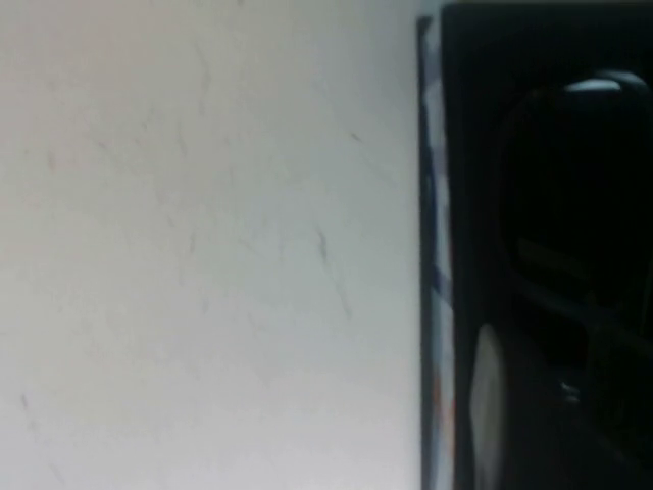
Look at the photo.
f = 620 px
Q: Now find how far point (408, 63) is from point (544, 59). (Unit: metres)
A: ~0.037 metres
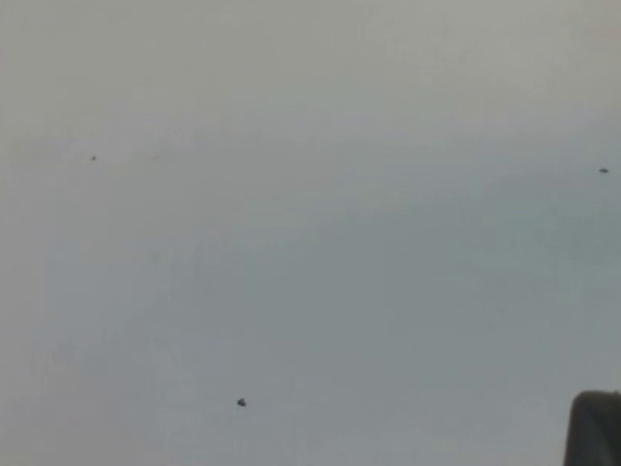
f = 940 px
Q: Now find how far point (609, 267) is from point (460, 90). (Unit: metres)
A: ~0.099 metres
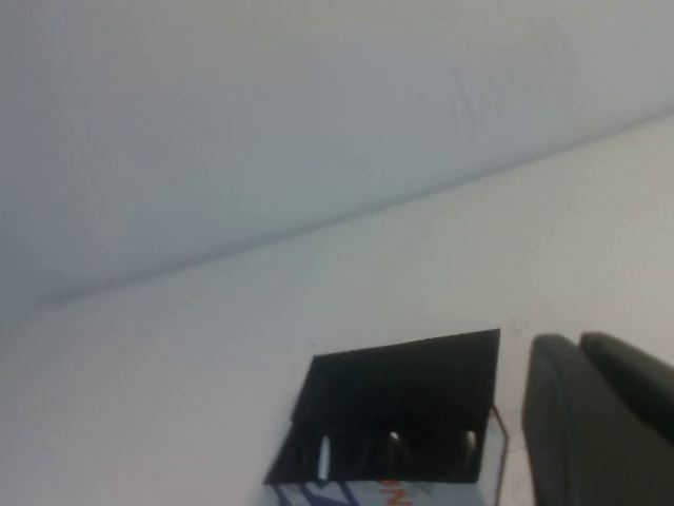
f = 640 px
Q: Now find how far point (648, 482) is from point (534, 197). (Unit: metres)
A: ~0.662 metres
